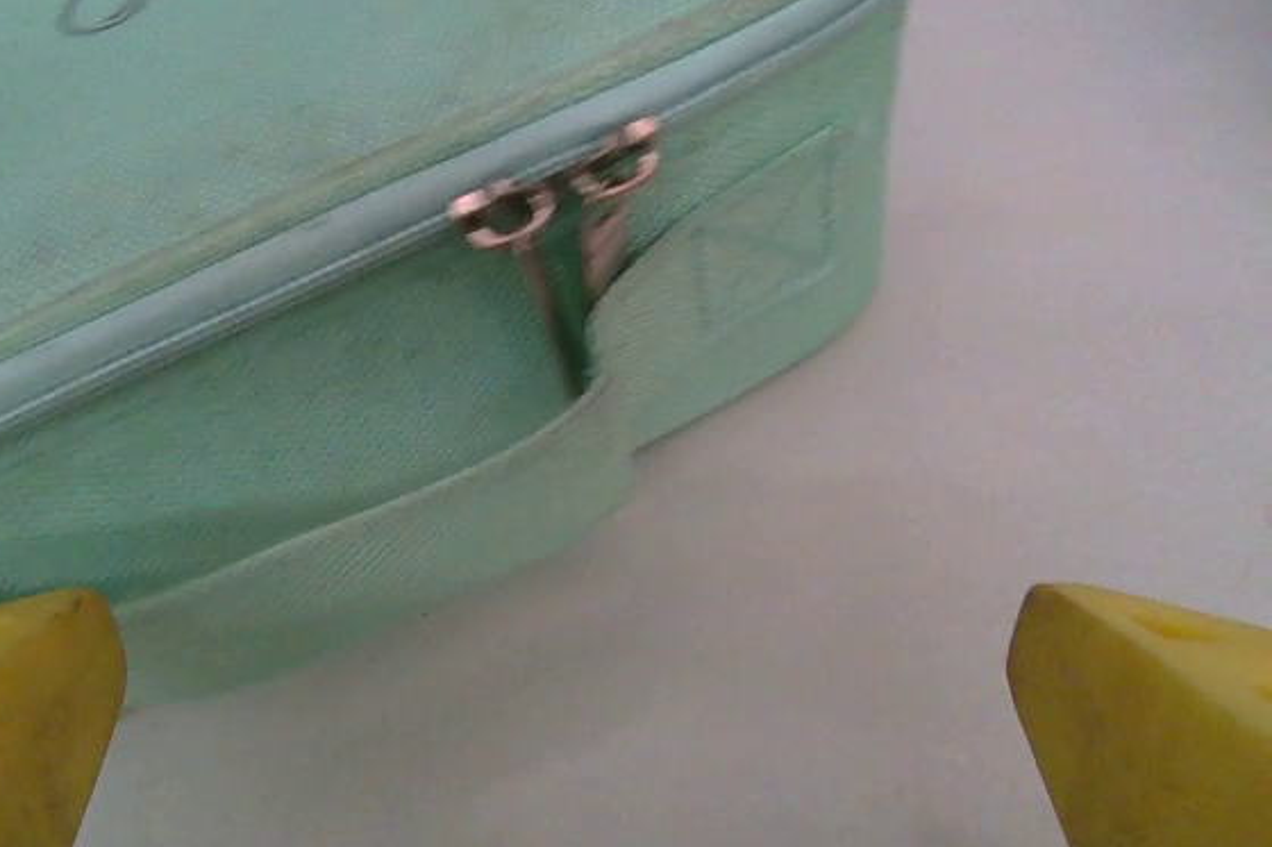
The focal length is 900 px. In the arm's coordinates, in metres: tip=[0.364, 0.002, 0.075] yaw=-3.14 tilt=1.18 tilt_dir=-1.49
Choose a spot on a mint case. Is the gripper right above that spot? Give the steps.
Mint case: pixel (273, 101)
Where the gripper would land: (638, 787)
Gap right in the picture ≈ -0.037 m
Gap up in the picture ≈ 0.071 m
Picture right, in the arm's axes = (cos(yaw), sin(yaw)) = (cos(-3.14), sin(-3.14)) = (-1.000, -0.002)
Picture up, in the arm's axes = (-sin(yaw), cos(yaw)) = (0.002, -1.000)
Move = gap right * picture right + gap up * picture up = -0.037 * (-1.000, -0.002) + 0.071 * (0.002, -1.000) = (0.037, -0.071) m
Goal = tip + move = (0.364, 0.002) + (0.037, -0.071) = (0.401, -0.069) m
Distance to move = sqrt(0.037^2 + (-0.071)^2) = 0.080 m
Lined up (within 0.02 m)? 0.080 >= 0.02, so no
